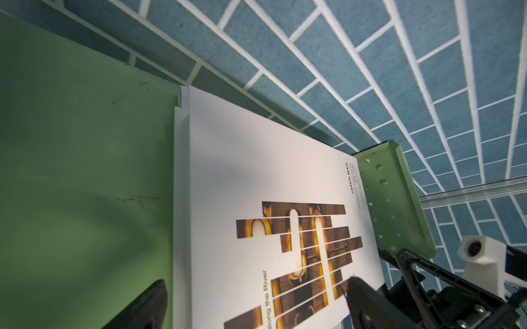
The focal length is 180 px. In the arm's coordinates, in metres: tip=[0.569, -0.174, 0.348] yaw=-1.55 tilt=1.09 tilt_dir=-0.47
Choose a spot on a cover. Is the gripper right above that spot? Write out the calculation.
Cover: at (257, 171)
Where the gripper would land: (233, 279)
Offset right in the picture ≈ 0.019 m
Offset up in the picture ≈ 0.073 m
Picture right, in the arm's axes = (cos(yaw), sin(yaw)) = (cos(-1.55), sin(-1.55)) = (0.021, -1.000)
Picture up, in the arm's axes = (-sin(yaw), cos(yaw)) = (1.000, 0.021)
Move = offset right × picture right + offset up × picture up = 0.019 × (0.021, -1.000) + 0.073 × (1.000, 0.021) = (0.073, -0.017) m
Goal = tip + move = (0.569, -0.174) + (0.073, -0.017) = (0.642, -0.191) m
Distance to move = √(0.073² + (-0.017)²) = 0.075 m
Lined up (within 0.02 m)? 0.075 ≥ 0.02, so no
